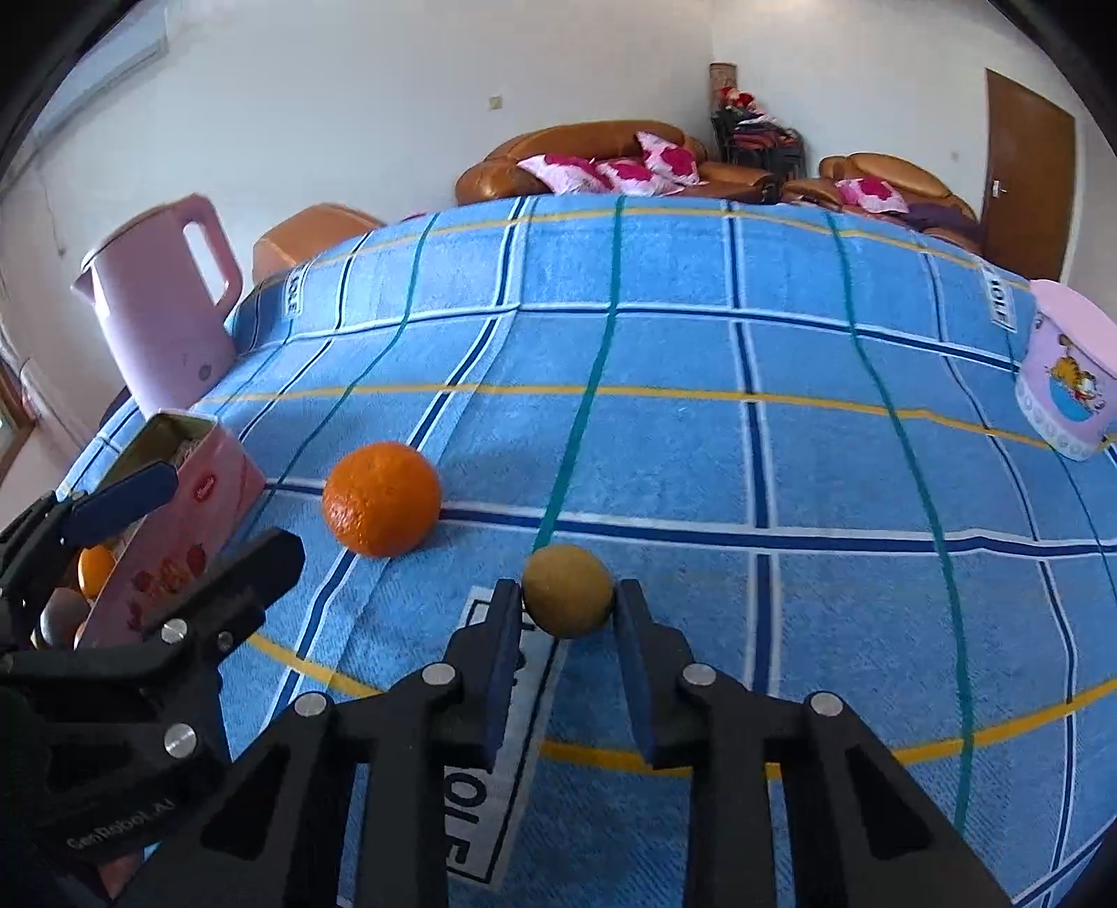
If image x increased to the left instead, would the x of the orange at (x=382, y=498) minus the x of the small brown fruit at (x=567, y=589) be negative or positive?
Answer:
positive
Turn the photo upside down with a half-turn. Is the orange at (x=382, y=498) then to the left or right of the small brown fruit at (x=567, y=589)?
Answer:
right
